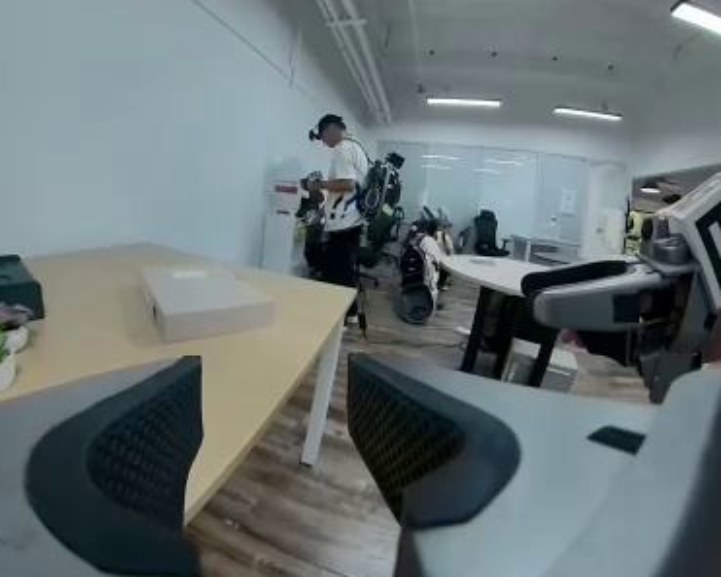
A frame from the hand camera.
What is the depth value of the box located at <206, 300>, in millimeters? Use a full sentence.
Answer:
The box located at <206, 300> is at a depth of 514 millimeters.
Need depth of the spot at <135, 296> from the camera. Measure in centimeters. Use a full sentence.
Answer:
In this image, the depth of the spot at <135, 296> is roughly 56.5 centimeters.
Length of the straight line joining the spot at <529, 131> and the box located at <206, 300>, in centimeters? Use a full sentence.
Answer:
The spot at <529, 131> and the box located at <206, 300> sit about 634.4 centimeters from each other.
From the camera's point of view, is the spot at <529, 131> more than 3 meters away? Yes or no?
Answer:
yes
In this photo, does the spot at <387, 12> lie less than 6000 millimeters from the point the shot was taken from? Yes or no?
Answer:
yes
